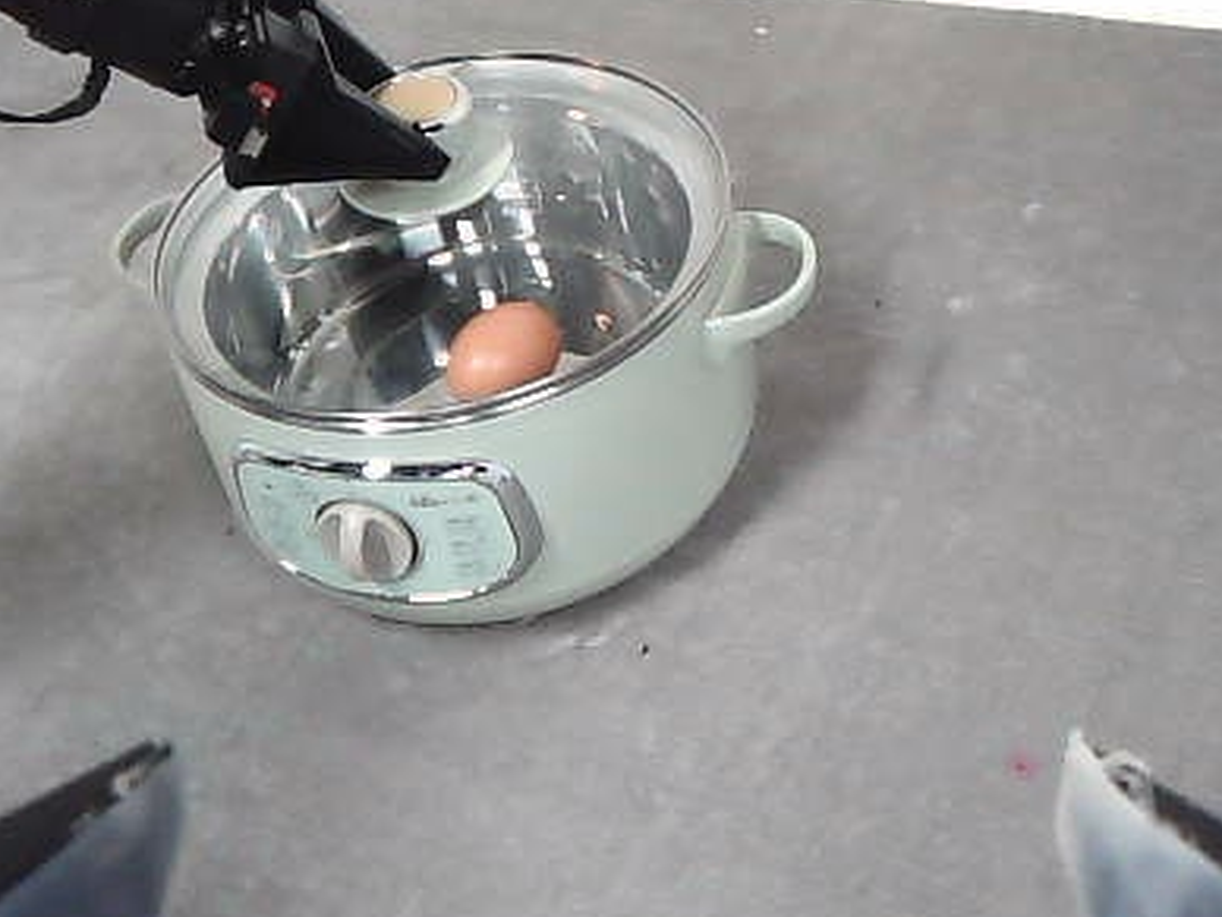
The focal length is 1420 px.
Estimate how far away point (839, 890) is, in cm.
50.8
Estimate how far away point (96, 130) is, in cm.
89.6
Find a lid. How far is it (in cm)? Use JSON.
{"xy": [319, 304], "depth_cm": 63.2}
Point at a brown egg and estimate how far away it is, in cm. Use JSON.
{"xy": [508, 345], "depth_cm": 61.5}
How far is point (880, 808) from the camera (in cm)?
52.7
